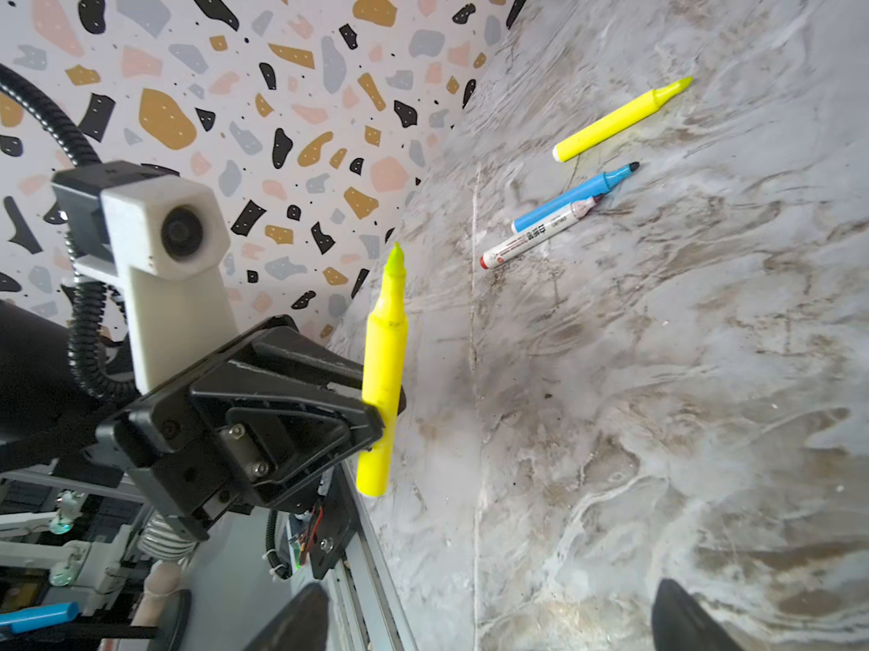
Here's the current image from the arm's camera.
Along the gripper's pointing direction, how far is the fingertip plane from the yellow pen located at x=653, y=98?
[A] 12 inches
[B] 6 inches
-> A
Figure out the distance from the fingertips to the white-barrelled pen located at x=571, y=214.
[A] 4 inches
[B] 7 inches
[C] 12 inches
-> C
left or right for the yellow pen located at x=653, y=98
[A] right
[B] left
-> A
